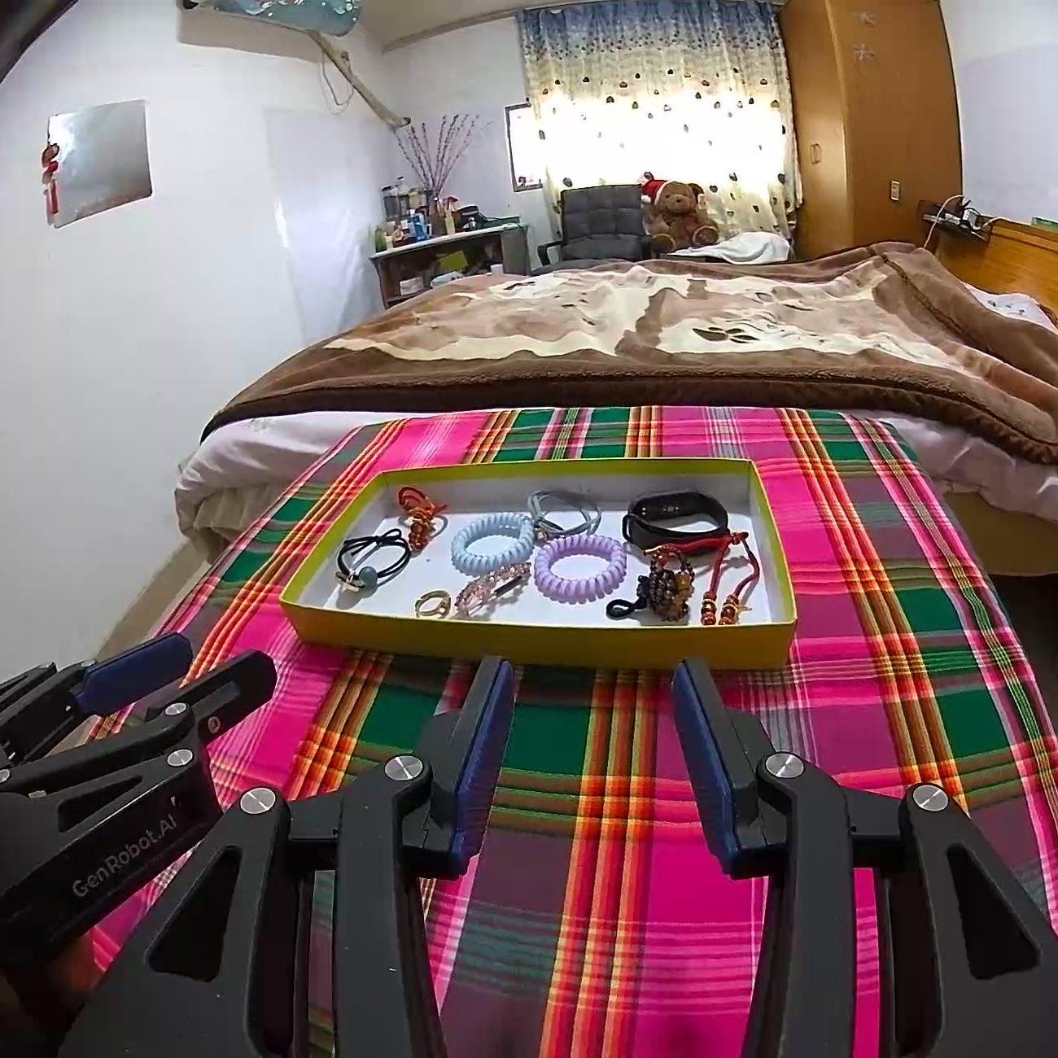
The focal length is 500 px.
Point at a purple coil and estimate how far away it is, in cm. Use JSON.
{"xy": [553, 585], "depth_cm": 27.9}
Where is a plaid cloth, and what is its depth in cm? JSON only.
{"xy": [594, 927], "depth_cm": 14.4}
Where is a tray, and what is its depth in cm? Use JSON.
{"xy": [531, 630], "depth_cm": 22.5}
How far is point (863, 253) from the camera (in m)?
1.44
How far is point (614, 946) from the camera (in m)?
0.14
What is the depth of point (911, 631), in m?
0.23
